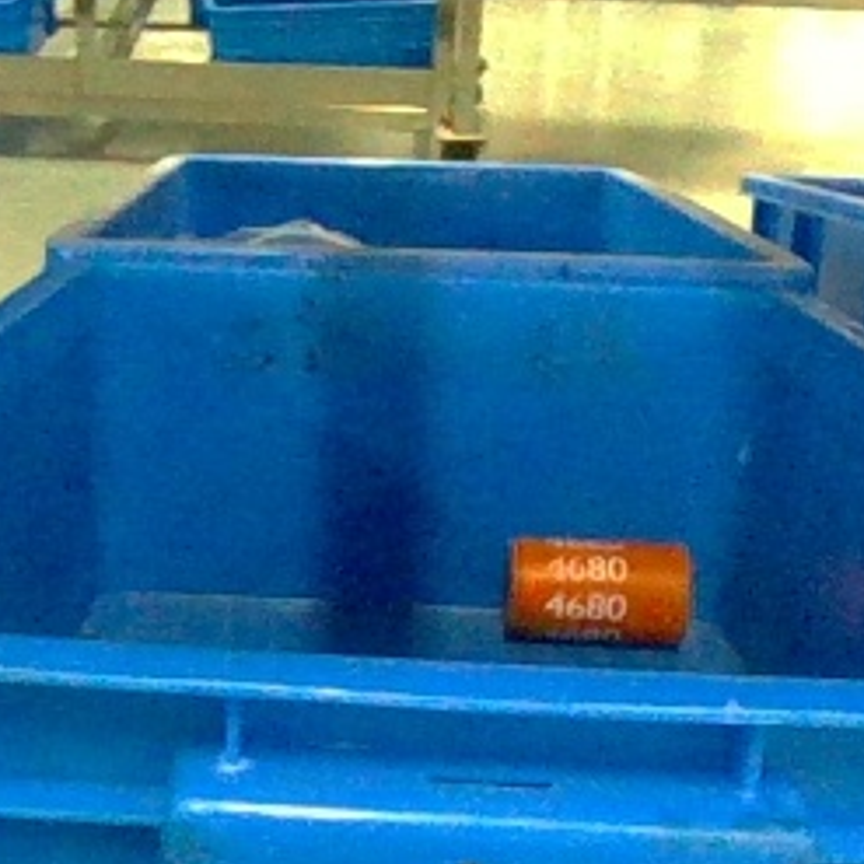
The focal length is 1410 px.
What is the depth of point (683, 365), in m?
0.620
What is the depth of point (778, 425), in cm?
59.3
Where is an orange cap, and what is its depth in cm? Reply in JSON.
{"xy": [578, 589], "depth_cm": 61.1}
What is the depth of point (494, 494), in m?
0.643
